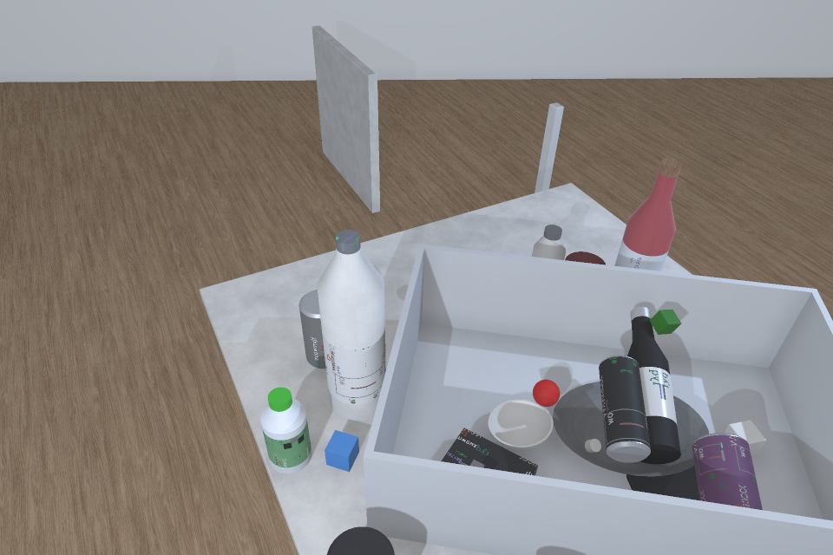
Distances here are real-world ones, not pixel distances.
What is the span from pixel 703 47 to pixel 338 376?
3.59 m

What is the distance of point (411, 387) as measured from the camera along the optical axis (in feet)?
3.22

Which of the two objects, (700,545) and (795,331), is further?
(795,331)

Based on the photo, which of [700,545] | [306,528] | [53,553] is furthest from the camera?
[53,553]

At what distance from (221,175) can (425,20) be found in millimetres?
1481

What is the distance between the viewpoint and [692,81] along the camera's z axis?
3703 millimetres

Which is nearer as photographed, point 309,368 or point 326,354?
point 326,354

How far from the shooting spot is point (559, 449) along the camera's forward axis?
89.8cm

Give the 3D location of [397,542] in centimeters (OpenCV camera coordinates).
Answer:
(-2.4, 33.7, 79.0)

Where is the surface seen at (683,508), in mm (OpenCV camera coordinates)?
(281, 244, 654)

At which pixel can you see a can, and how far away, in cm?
(623, 409), 78.7 cm

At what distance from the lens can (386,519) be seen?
768 mm

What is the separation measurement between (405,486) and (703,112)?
3295mm

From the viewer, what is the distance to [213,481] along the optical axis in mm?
1613

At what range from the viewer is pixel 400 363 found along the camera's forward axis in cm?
84.8

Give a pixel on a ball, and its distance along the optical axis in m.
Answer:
(546, 393), 0.898 m

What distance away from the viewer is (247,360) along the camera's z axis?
102.1cm

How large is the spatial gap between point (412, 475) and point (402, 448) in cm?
19.9

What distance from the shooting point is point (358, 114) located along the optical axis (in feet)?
7.81
